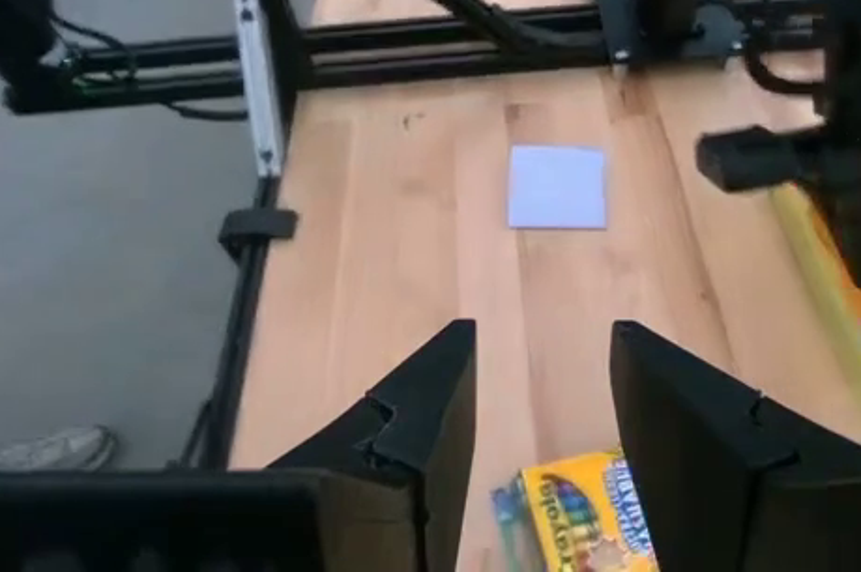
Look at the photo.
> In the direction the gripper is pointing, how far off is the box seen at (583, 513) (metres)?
Still 0.167 metres.
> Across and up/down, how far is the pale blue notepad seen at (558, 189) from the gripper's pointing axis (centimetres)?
Move the gripper 4.2 centimetres right and 8.2 centimetres down.
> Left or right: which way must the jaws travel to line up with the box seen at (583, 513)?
Easy: right.
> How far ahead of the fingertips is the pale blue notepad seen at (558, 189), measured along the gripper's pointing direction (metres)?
0.386 metres ahead.
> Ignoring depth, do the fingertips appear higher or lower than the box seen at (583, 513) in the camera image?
The fingertips are higher in the camera image.
